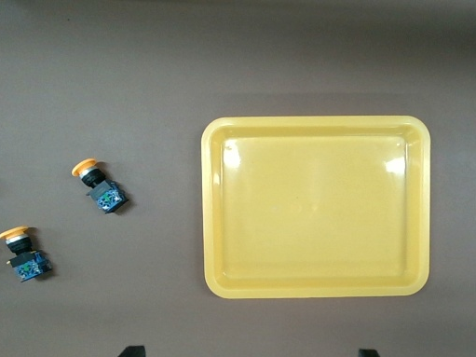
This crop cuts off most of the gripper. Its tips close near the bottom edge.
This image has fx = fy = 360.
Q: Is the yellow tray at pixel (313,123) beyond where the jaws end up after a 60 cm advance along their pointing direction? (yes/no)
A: No
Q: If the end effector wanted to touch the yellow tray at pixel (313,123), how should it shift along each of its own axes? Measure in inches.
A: The hand-frame displacement from the fingertips to the yellow tray at pixel (313,123) is 2.5 in to the right, 6.5 in up and 15.0 in forward.
